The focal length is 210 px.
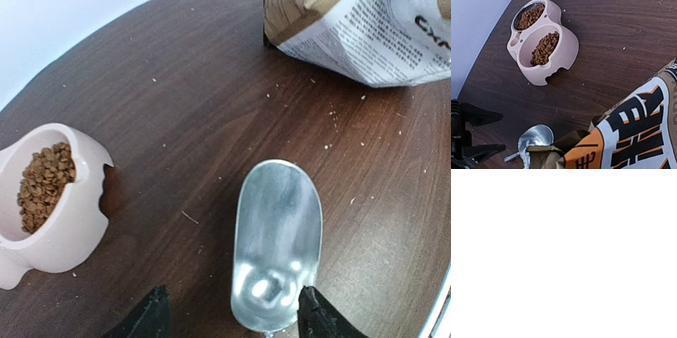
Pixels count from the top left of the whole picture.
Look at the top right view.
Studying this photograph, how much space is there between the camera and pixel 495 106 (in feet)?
1.851

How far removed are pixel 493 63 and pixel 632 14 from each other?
0.463 meters

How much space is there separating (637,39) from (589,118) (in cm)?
18.7

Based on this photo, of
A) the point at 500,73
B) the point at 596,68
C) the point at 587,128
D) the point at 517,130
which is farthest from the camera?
the point at 500,73

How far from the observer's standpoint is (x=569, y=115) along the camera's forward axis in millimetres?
410

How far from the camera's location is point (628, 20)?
43.4 cm

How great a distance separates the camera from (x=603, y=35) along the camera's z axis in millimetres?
454

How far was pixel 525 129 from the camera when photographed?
462 millimetres

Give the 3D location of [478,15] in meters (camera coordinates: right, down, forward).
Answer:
(-0.363, -0.292, 0.794)

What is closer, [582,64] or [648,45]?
[648,45]

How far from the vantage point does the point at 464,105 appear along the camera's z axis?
0.347m

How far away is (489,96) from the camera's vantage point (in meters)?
0.602

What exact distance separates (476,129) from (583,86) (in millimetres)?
366

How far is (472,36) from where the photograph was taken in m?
0.791

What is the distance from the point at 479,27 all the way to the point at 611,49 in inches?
24.45

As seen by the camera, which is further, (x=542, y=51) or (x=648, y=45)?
(x=542, y=51)

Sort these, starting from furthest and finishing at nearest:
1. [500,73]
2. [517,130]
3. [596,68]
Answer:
[500,73]
[517,130]
[596,68]

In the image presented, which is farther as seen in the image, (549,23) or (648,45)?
(549,23)

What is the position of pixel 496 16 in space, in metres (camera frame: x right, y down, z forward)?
(-0.302, -0.305, 0.860)

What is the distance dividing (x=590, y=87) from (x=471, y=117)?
0.238 meters

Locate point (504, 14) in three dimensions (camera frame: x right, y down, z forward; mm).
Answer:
(-251, -292, 806)

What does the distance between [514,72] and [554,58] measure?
183 mm

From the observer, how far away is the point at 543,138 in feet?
1.171
